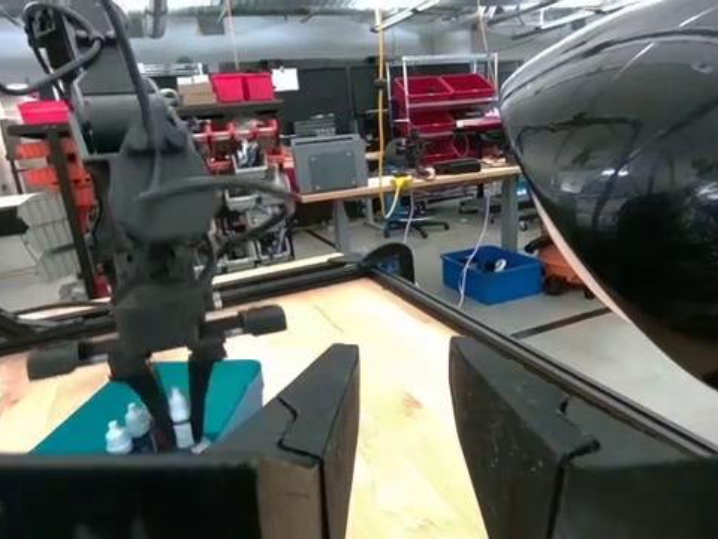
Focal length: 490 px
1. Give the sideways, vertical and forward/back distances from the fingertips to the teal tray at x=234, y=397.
12.4 centimetres to the left, 20.8 centimetres down and 27.9 centimetres forward
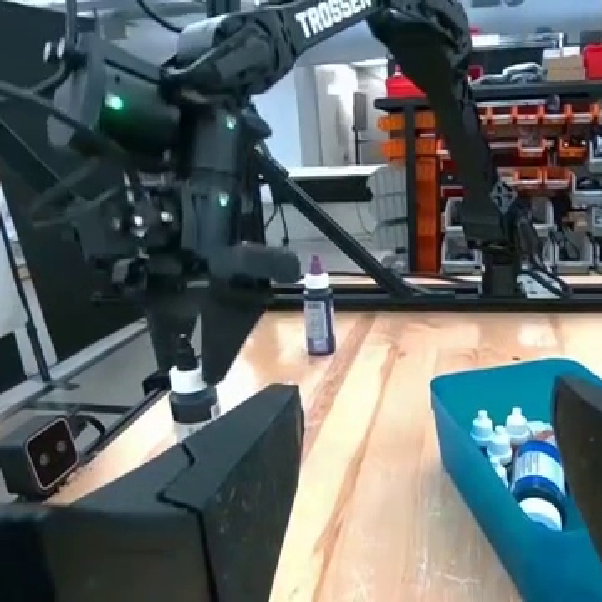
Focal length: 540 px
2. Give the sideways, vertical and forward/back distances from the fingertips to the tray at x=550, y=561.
7.7 centimetres to the right, 16.0 centimetres down and 11.2 centimetres forward
